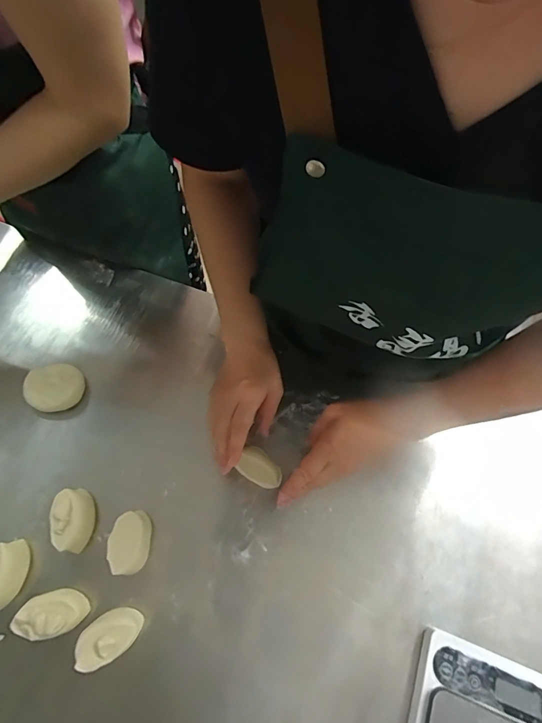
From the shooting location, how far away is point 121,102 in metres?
0.402

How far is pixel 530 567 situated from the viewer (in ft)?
1.540

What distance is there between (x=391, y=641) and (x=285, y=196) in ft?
1.525

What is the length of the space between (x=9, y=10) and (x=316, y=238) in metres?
0.305

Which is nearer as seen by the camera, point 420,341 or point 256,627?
point 420,341

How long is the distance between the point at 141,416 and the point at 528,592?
0.648 m

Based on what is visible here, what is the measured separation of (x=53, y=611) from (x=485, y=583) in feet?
1.553

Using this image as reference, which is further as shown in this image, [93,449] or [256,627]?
[93,449]

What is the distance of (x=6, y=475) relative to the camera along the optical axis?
1.599 ft

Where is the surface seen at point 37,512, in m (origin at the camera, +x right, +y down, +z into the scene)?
(-0.283, 0.183, 0.479)

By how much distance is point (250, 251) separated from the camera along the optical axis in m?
0.447

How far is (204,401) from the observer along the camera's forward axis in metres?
0.871

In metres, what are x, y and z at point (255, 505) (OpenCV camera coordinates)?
(-0.020, 0.179, 0.489)

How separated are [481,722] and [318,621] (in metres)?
0.170

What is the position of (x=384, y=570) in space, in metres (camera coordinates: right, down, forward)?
(0.134, 0.246, 0.466)

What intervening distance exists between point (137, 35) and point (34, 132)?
181 millimetres

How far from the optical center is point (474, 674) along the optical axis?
0.406 meters

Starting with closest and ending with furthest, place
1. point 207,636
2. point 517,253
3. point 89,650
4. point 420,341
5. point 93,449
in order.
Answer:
1. point 517,253
2. point 420,341
3. point 89,650
4. point 207,636
5. point 93,449

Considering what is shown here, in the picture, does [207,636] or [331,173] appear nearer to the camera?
[331,173]

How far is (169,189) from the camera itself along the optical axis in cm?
60.6

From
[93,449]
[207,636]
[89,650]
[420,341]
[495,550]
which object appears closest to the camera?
[420,341]

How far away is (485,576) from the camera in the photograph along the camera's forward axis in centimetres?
46.2

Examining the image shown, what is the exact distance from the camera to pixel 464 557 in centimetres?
46.8
